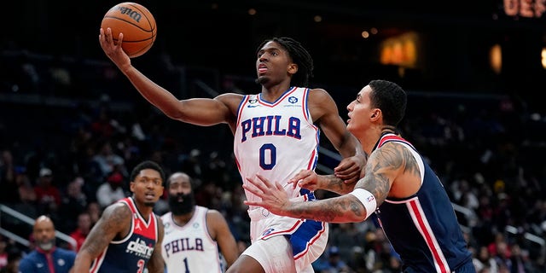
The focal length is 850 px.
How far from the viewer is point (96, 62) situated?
60.0ft

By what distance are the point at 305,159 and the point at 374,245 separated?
27.9 feet

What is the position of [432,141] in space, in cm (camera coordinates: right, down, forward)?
(425, 12, 2247)

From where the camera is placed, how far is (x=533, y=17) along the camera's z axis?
2045 cm

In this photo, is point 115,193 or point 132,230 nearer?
point 132,230

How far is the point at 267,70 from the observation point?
21.1ft

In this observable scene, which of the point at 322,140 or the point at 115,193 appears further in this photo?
the point at 322,140

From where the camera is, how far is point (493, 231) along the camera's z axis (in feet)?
56.3

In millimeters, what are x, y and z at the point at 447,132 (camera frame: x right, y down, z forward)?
(4799, -106, 23266)

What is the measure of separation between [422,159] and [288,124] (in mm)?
1558

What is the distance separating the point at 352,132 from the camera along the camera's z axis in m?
5.19

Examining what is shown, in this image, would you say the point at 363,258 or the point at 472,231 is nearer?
the point at 363,258

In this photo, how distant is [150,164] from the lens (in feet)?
26.7

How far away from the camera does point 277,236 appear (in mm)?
5789

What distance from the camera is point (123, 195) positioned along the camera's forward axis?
13234 millimetres

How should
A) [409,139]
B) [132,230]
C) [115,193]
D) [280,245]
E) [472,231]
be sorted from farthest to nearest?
[409,139], [472,231], [115,193], [132,230], [280,245]

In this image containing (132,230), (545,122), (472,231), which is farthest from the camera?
(545,122)

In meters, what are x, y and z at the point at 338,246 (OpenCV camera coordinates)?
(1.12, 1.90, 14.57)

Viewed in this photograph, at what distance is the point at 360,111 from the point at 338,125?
4.43ft

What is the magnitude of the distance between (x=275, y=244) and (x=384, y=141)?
1.26 meters

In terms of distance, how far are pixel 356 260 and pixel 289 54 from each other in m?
7.78

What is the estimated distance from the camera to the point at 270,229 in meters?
5.87

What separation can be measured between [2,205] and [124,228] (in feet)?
18.0
